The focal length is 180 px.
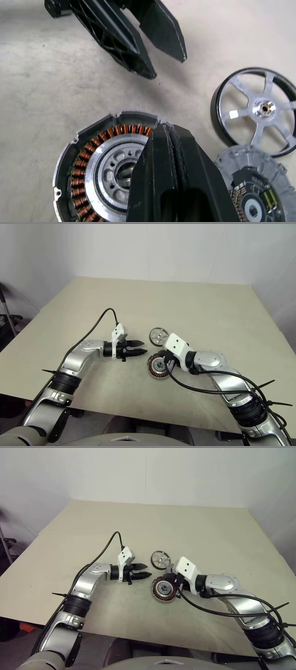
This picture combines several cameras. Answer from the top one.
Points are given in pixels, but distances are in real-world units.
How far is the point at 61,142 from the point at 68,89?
0.167ft

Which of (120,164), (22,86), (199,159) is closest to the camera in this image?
(199,159)

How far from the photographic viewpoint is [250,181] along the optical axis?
129mm

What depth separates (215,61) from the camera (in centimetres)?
21.0

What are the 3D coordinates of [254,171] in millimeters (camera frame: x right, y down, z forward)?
(79, 43, 131)

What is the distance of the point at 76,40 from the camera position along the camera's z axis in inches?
7.87

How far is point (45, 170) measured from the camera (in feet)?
0.43

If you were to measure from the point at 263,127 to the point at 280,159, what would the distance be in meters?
0.04

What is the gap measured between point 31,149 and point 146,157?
11.0 cm

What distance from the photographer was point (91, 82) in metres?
0.17

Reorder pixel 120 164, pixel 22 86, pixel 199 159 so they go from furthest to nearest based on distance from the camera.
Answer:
pixel 22 86 → pixel 120 164 → pixel 199 159

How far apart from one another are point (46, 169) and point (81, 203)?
4.3cm

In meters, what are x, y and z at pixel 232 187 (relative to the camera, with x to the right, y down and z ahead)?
(0.059, 0.051, 0.122)

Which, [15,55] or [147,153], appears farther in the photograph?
[15,55]

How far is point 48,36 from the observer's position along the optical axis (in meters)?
0.20

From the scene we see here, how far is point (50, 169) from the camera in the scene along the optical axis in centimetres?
13.1

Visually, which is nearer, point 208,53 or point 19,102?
point 19,102

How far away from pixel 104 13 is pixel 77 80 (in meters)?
0.08

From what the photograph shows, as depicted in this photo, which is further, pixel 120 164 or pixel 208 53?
pixel 208 53

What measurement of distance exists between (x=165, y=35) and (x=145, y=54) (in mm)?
45

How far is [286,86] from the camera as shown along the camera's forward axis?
162mm

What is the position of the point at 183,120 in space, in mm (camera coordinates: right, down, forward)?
(35, 8, 166)

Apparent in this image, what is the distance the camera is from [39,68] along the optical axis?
0.18 metres
